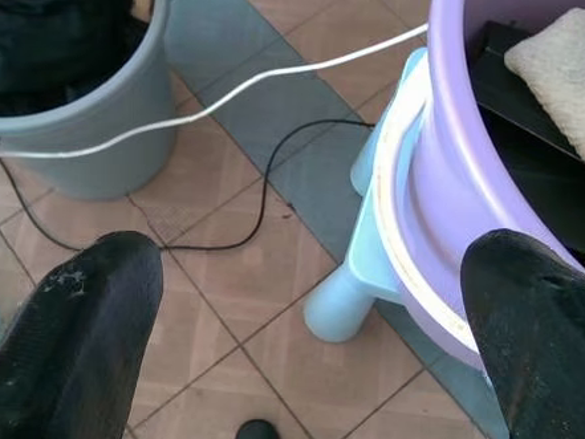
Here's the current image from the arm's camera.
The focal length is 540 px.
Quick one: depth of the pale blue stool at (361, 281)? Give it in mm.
approximately 530 mm
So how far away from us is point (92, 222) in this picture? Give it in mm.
approximately 825 mm
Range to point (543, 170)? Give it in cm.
approximately 33.0 cm
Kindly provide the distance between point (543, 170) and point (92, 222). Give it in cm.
approximately 67.8 cm
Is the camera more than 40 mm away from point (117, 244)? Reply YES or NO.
YES
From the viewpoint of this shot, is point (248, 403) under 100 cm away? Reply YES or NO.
YES
